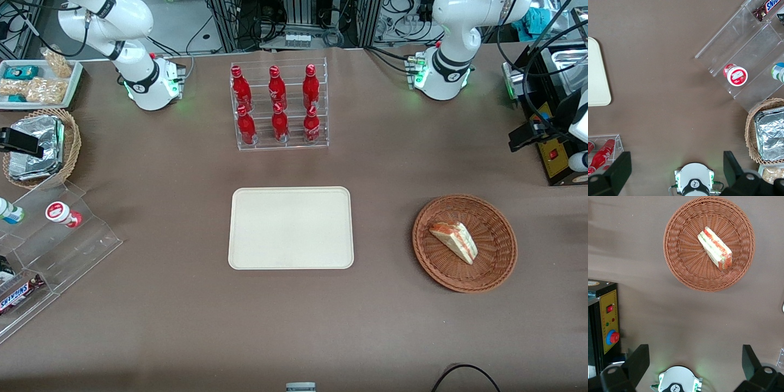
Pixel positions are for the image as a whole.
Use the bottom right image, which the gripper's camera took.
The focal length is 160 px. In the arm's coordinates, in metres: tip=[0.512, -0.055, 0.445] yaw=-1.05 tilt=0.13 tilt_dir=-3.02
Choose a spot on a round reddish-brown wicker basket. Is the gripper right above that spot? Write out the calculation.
Round reddish-brown wicker basket: pixel (683, 257)
Going straight down, the gripper lands at: (710, 276)
Error right in the picture ≈ -0.097 m
Error up in the picture ≈ 0.070 m
Picture right, in the arm's axes = (cos(yaw), sin(yaw)) = (cos(-1.05), sin(-1.05)) = (0.498, -0.867)
Picture up, in the arm's axes = (-sin(yaw), cos(yaw)) = (0.867, 0.498)
Move = error right * picture right + error up * picture up = -0.097 * (0.498, -0.867) + 0.070 * (0.867, 0.498) = (0.012, 0.119) m
Goal = tip + move = (0.512, -0.055) + (0.012, 0.119) = (0.524, 0.064) m
Length of the move = sqrt(0.012^2 + 0.119^2) = 0.120 m
Lined up (within 0.02 m)? 0.120 >= 0.02, so no
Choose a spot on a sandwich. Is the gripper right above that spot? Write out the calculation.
Sandwich: pixel (714, 248)
Going straight down, the gripper lands at: (710, 276)
Error right in the picture ≈ 0.016 m
Error up in the picture ≈ 0.099 m
Picture right, in the arm's axes = (cos(yaw), sin(yaw)) = (cos(-1.05), sin(-1.05)) = (0.498, -0.867)
Picture up, in the arm's axes = (-sin(yaw), cos(yaw)) = (0.867, 0.498)
Move = error right * picture right + error up * picture up = 0.016 * (0.498, -0.867) + 0.099 * (0.867, 0.498) = (0.094, 0.035) m
Goal = tip + move = (0.512, -0.055) + (0.094, 0.035) = (0.606, -0.020) m
Length of the move = sqrt(0.094^2 + 0.035^2) = 0.100 m
Lined up (within 0.02 m)? 0.100 >= 0.02, so no
